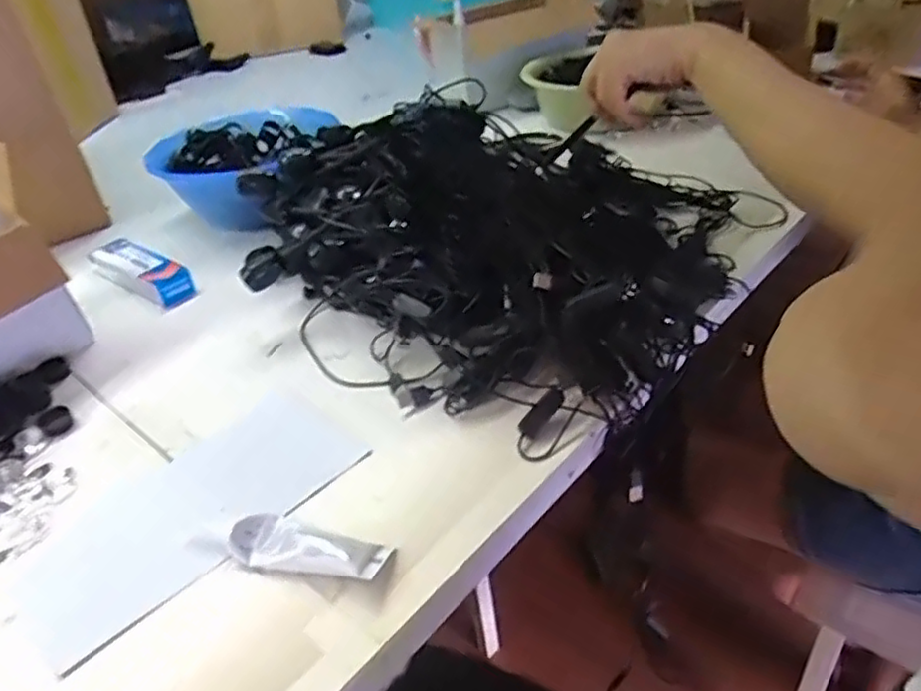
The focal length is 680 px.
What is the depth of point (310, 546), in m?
0.435
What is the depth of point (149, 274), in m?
0.769
